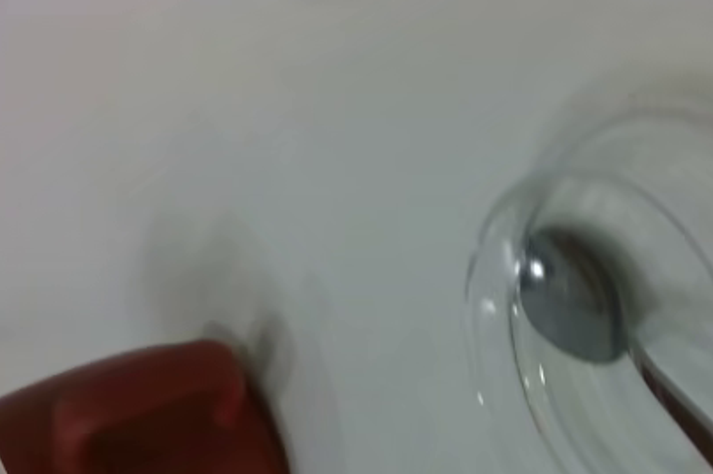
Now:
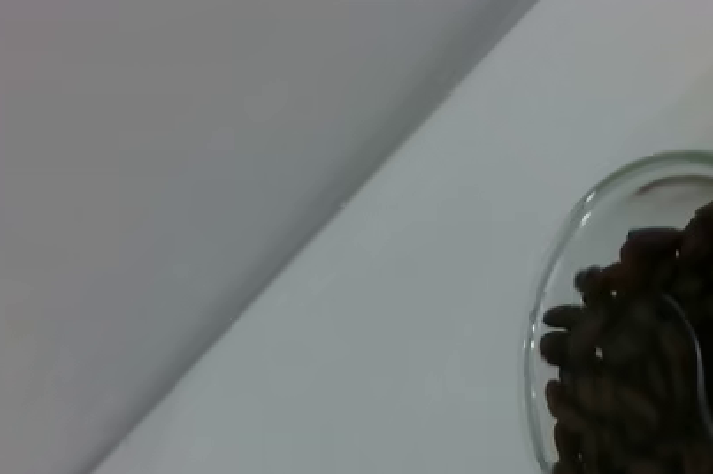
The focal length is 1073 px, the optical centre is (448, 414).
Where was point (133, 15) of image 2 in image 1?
out of view
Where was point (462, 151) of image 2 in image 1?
out of view
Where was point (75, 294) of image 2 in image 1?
out of view
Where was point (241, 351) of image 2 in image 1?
out of view
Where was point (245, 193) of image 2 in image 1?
out of view
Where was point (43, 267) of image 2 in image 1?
out of view
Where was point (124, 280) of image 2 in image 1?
out of view
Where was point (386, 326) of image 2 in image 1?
out of view
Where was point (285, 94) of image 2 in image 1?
out of view
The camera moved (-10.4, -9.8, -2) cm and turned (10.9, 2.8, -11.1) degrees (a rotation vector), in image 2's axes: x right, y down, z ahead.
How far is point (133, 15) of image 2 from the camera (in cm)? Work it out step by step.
Match in image 1: out of view, so can't triangulate
Depth ≈ 36.4 cm
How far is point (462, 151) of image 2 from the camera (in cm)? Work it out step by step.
Match in image 1: out of view, so can't triangulate
Depth ≈ 40.1 cm
